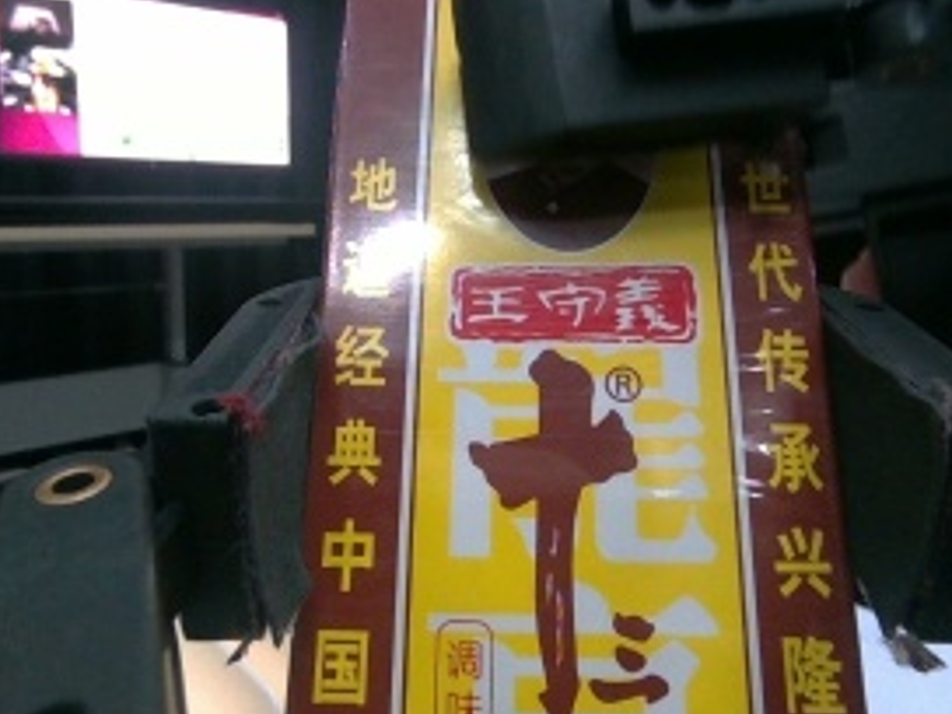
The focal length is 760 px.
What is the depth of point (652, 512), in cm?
7.4
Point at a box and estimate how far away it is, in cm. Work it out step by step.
Location: (575, 537)
Opposite edges: (323, 346), (820, 346)
Size in pixels = 820 - 323 = 497 px
True size: about 5.2 cm
Distance = focal length * true size / size in pixels = 760 * 5.2 / 497 = 8.0 cm
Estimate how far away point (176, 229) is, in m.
1.246
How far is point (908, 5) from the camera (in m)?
0.075
